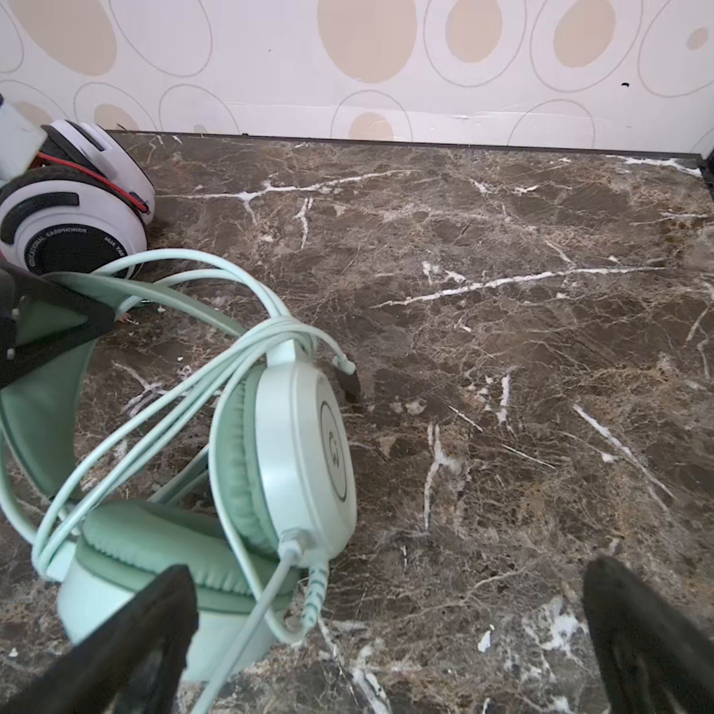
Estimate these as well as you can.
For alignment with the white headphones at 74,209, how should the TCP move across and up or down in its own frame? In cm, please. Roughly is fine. 24 cm left / 4 cm up
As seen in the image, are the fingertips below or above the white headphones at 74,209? below
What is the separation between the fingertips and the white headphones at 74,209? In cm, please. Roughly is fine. 35 cm
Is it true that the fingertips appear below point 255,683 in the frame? no
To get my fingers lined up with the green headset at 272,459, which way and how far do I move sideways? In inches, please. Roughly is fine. 2 in left
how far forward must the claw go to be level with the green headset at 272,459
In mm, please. 64 mm
